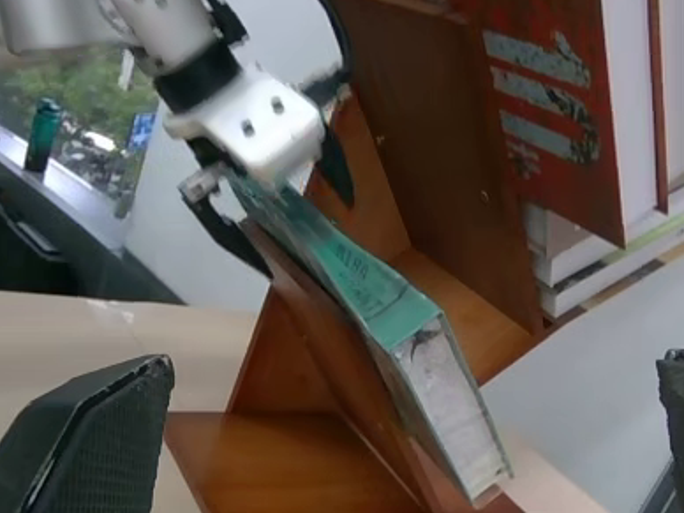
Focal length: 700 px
Query: depth of the book at (360, 319)
Answer in a sentence.
Result: I'd estimate 0.354m.
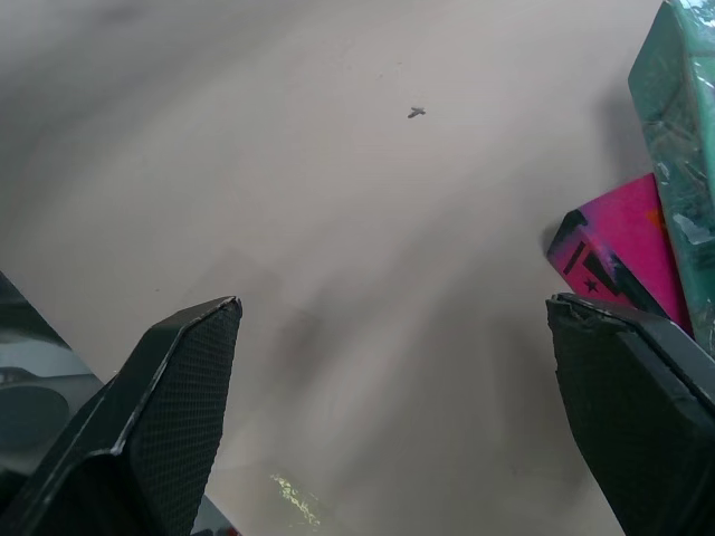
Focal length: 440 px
Query: depth of the pink book at (620, 247)
Answer in a sentence.
Result: I'd estimate 0.126m.
